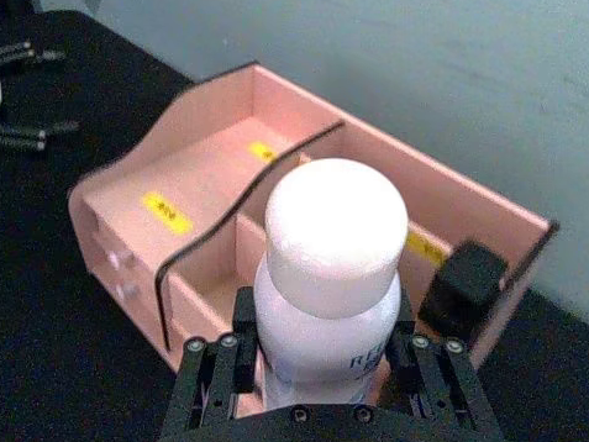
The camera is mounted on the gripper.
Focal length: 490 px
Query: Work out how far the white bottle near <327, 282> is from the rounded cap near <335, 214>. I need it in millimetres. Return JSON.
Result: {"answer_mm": 15}
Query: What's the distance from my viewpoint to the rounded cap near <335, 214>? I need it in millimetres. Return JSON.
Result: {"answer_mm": 108}
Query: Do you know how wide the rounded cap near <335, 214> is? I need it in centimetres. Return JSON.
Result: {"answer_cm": 3.1}
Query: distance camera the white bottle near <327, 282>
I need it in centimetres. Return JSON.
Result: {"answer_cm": 10.5}
